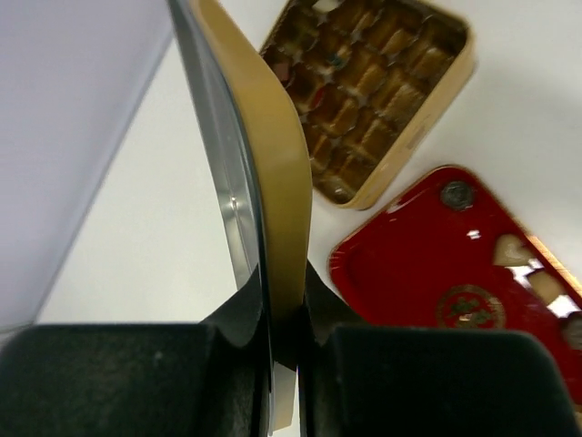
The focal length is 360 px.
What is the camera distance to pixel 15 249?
1.945 ft

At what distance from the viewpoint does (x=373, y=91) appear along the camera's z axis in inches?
13.82

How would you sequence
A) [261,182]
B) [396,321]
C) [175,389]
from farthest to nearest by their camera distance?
1. [396,321]
2. [261,182]
3. [175,389]

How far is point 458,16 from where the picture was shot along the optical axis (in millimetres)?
268

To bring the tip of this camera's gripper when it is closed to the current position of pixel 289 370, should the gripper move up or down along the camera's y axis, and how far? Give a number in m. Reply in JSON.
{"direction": "down", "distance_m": 0.025}

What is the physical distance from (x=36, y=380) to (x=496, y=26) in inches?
15.28

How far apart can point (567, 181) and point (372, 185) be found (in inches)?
6.01

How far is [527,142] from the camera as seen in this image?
295 mm

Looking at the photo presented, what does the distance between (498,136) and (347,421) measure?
1.106 ft

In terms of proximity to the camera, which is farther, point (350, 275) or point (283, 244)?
point (350, 275)

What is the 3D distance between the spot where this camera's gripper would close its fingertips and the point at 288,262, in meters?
0.063

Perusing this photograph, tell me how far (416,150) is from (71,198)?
0.560 metres

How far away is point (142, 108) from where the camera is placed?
542 mm

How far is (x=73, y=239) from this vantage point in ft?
2.075

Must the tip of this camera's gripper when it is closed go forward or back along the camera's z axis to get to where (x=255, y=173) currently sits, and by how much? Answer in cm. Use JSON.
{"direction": "back", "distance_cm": 7.1}

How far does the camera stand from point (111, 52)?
49.3 cm

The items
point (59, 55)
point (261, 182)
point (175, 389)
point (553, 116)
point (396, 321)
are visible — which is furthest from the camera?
point (59, 55)

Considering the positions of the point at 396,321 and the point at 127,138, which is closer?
the point at 396,321

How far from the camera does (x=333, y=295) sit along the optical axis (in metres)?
0.100

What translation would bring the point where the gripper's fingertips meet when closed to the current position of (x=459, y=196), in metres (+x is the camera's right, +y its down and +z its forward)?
(0.151, -0.040, 0.164)

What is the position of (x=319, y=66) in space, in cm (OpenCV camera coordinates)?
(2.9, -15.8, 36.7)

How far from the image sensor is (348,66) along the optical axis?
0.358 meters

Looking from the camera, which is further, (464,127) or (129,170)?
(129,170)

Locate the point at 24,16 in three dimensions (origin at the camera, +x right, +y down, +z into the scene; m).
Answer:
(-0.308, -0.234, 0.407)

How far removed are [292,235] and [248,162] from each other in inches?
0.78

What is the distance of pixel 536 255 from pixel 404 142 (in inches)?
5.50

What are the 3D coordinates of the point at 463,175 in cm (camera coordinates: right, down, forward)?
(15.1, -4.0, 31.3)
